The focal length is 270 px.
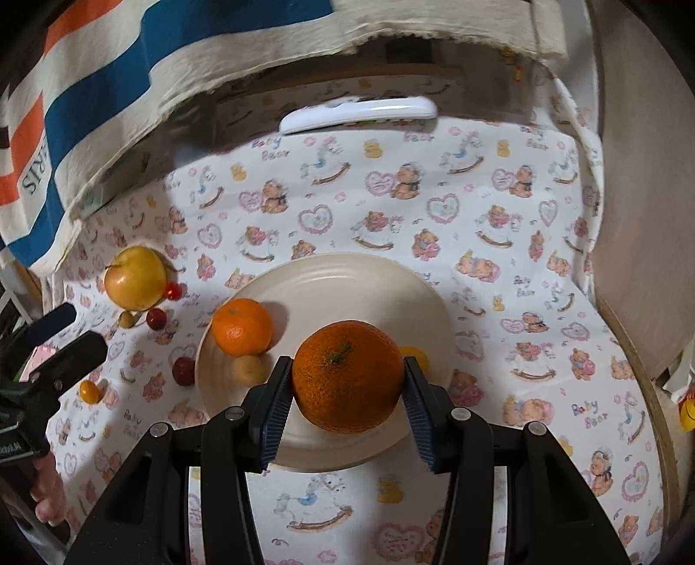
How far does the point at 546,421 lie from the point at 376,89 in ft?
1.282

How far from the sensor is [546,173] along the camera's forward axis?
0.682 ft

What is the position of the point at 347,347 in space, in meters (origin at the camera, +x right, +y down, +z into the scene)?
(0.000, 0.021, 0.101)

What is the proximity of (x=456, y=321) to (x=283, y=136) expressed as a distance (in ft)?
0.743

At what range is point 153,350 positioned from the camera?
23.3cm

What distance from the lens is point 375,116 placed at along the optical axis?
0.185 metres

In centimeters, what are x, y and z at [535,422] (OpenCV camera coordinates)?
(6.1, 4.2, 6.3)

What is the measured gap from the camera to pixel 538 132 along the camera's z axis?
7.19 inches

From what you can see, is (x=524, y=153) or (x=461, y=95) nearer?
(x=524, y=153)

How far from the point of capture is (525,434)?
60mm

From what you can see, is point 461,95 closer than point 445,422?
No

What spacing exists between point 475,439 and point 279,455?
11.8 cm

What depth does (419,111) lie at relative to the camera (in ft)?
0.575

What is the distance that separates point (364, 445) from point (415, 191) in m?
0.222

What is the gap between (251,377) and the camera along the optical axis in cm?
17.6

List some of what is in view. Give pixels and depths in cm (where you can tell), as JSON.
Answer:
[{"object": "small yellow fruit", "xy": [418, 353]}, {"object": "large orange", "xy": [346, 377], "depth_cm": 9.4}, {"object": "small tan fruit", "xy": [247, 368], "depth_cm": 17.9}, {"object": "white remote", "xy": [359, 114], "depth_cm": 18.7}, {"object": "wooden board", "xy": [642, 217]}, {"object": "cream plate", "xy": [348, 283], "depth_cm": 24.8}]

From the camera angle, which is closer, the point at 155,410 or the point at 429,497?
the point at 429,497

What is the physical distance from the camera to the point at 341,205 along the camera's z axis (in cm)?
25.5
